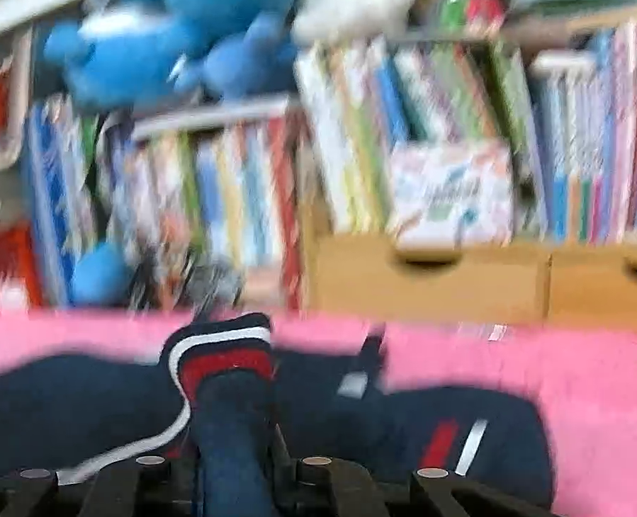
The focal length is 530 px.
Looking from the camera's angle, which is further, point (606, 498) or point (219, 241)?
point (219, 241)

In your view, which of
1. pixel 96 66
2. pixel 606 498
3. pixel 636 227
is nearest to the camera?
pixel 606 498

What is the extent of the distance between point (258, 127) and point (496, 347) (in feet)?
1.10

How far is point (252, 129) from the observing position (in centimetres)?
57.7

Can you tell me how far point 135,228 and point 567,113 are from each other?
51.1cm

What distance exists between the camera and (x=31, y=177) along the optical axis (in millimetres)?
613

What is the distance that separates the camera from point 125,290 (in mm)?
623

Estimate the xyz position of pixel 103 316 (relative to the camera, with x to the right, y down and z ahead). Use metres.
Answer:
(-0.268, 0.071, 0.625)

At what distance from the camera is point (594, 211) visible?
1.588 feet

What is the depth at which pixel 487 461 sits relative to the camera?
10.52 inches

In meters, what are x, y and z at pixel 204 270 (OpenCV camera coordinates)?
(-0.137, 0.014, 0.633)

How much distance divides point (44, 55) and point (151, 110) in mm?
178

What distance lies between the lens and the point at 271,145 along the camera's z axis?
57.1 centimetres

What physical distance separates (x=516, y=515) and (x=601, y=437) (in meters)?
0.31

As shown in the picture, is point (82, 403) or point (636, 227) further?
point (636, 227)

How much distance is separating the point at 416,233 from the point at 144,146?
33.4 centimetres

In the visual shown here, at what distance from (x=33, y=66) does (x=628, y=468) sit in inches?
29.30

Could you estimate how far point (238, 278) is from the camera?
62.2cm

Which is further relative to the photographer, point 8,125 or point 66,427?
point 8,125

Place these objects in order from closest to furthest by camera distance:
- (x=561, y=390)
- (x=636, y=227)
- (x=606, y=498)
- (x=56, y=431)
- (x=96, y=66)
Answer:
(x=606, y=498) < (x=56, y=431) < (x=561, y=390) < (x=636, y=227) < (x=96, y=66)

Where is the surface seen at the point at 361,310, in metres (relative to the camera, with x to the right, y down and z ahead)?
(0.045, 0.053, 0.550)

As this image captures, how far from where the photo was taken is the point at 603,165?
47.1 centimetres

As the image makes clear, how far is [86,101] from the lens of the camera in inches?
23.73
